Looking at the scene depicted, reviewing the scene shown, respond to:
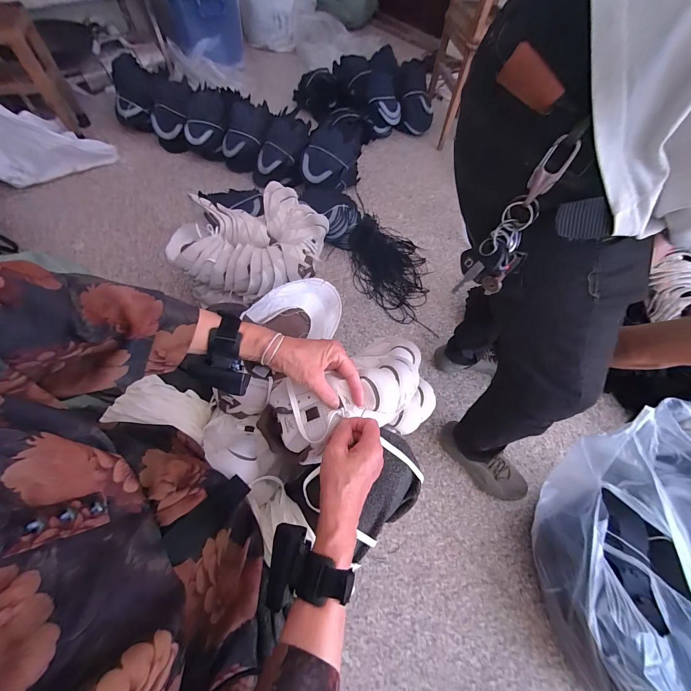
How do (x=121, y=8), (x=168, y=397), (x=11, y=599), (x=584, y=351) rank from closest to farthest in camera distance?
1. (x=11, y=599)
2. (x=584, y=351)
3. (x=168, y=397)
4. (x=121, y=8)

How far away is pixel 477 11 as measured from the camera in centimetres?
124.7

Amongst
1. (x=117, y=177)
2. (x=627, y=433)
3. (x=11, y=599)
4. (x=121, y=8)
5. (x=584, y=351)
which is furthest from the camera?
(x=121, y=8)

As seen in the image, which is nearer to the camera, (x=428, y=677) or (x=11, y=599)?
(x=11, y=599)

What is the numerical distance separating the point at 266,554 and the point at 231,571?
46mm

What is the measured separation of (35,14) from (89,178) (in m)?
0.904

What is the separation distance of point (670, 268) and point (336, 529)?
1592 millimetres

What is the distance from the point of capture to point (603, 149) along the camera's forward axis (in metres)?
0.253

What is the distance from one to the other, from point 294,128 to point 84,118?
42.86 inches

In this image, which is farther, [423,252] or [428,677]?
[423,252]

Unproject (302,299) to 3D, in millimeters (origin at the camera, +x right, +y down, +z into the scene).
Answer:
(-77, -83, 543)

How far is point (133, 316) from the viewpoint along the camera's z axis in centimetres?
31.2

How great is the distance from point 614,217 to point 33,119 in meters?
1.968

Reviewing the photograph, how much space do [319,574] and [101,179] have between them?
5.907 feet

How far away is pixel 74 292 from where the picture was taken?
0.965 ft

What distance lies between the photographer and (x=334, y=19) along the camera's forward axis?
203.9cm

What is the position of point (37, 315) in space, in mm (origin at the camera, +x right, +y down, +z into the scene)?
(-256, -25, 251)

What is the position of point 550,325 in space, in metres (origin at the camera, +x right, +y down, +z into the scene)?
(0.274, -0.027, 0.403)

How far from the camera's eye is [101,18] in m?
1.664

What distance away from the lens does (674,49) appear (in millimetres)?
221

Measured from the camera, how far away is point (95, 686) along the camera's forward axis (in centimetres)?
15.5

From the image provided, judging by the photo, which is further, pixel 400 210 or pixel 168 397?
pixel 400 210

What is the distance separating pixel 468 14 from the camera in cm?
127.3
